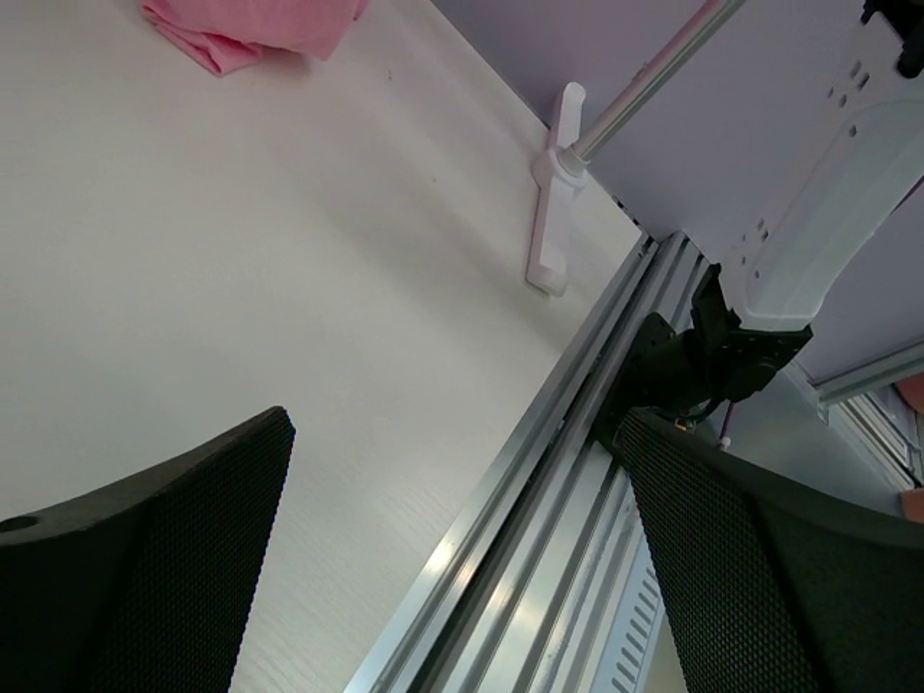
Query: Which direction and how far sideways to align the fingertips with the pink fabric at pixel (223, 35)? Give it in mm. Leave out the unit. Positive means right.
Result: -174
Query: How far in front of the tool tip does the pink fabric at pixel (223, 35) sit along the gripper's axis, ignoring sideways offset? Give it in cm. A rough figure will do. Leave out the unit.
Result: 35
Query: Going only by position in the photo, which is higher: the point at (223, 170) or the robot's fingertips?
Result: the point at (223, 170)
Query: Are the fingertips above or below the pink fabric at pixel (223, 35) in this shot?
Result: below
